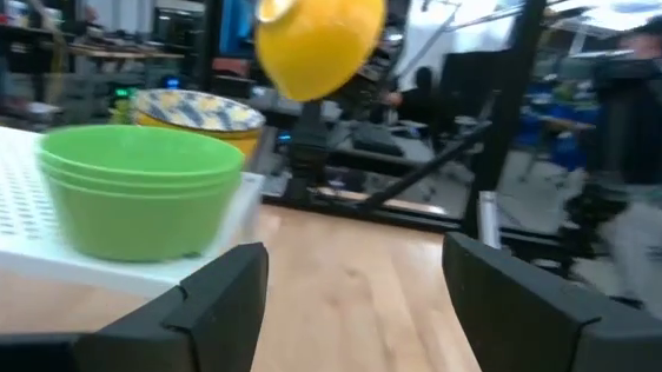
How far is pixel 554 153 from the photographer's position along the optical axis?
4.150 metres

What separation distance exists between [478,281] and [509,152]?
716 mm

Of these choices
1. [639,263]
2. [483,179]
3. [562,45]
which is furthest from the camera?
[562,45]

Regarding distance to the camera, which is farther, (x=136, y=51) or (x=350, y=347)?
(x=136, y=51)

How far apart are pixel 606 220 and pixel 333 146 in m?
0.653

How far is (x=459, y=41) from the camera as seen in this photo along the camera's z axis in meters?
3.742

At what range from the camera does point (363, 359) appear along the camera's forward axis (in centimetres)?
41.0

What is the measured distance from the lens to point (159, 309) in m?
0.065

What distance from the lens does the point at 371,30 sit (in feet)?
0.965

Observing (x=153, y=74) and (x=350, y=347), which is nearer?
(x=350, y=347)

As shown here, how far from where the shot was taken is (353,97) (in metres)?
0.430

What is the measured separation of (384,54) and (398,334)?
1.061ft

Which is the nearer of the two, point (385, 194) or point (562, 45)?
point (385, 194)

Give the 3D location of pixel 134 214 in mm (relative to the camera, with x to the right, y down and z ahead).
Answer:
(-106, 16, 202)

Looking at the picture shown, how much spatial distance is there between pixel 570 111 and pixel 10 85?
5616 millimetres

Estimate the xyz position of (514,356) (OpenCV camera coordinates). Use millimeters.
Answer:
(36, 33, 76)

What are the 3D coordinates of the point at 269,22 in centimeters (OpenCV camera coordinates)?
(-5.1, -13.3, 30.5)

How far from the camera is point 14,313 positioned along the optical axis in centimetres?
37.1

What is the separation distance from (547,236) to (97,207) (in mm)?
877

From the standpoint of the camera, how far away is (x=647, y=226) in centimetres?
343.6

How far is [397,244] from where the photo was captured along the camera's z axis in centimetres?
71.6

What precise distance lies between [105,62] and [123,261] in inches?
194.72

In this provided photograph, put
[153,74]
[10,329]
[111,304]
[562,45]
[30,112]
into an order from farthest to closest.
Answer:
1. [153,74]
2. [562,45]
3. [30,112]
4. [111,304]
5. [10,329]
